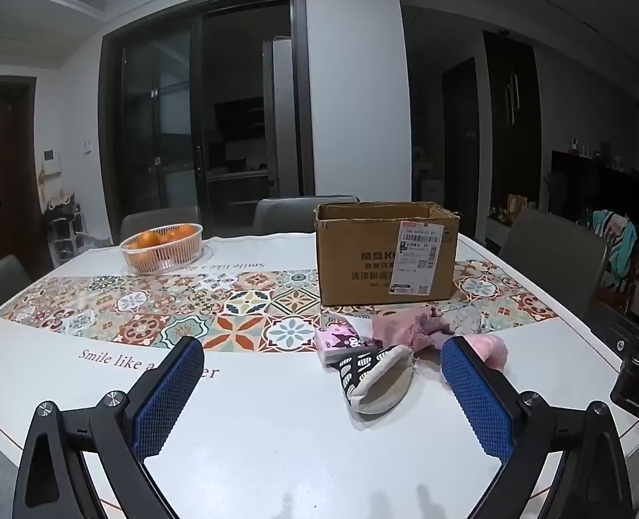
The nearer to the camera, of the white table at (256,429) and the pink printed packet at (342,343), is the white table.
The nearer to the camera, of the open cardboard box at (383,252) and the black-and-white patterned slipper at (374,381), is the black-and-white patterned slipper.
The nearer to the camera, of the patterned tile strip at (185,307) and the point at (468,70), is the patterned tile strip at (185,307).
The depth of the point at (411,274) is 46 centimetres.
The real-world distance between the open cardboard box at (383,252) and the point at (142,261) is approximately 59 centimetres.
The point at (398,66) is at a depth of 139 centimetres.
